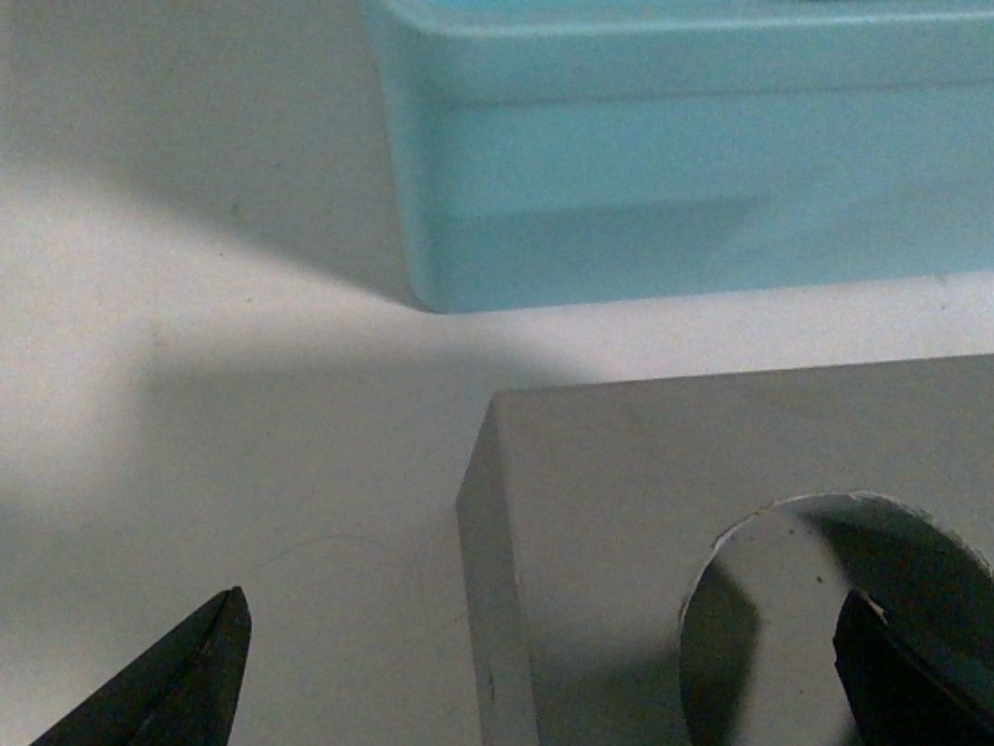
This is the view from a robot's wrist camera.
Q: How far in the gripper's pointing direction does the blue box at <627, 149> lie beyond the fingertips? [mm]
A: 52 mm forward.
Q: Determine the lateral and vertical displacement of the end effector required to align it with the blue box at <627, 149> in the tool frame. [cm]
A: Go 1.9 cm to the right and 5.2 cm up.
